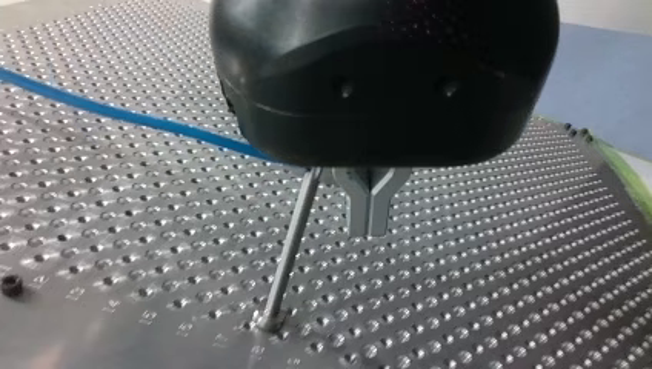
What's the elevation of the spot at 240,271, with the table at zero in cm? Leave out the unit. 0.0
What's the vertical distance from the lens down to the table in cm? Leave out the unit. 20.7
